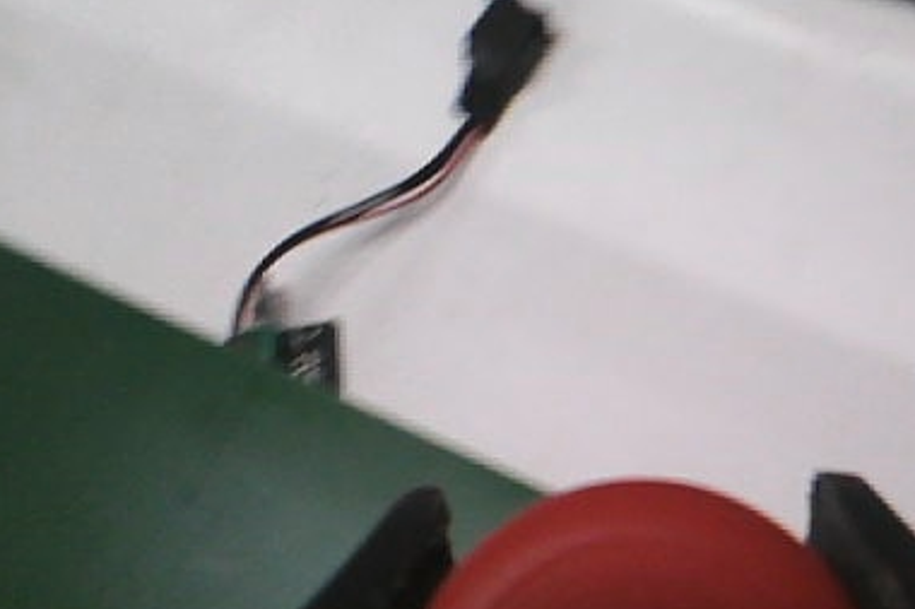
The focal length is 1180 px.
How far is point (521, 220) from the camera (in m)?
0.344
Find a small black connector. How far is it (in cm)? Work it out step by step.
Location: (509, 39)
Endpoints: (460, 108), (531, 11)
Apparent size = √((531 - 460)² + (108 - 11)²) = 120 px
Physical size ≈ 3.7 cm
Distance = focal length × physical size / apparent size = 1180 × 3.7 / 120 = 36.4 cm
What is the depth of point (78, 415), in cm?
26.4
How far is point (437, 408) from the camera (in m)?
0.325
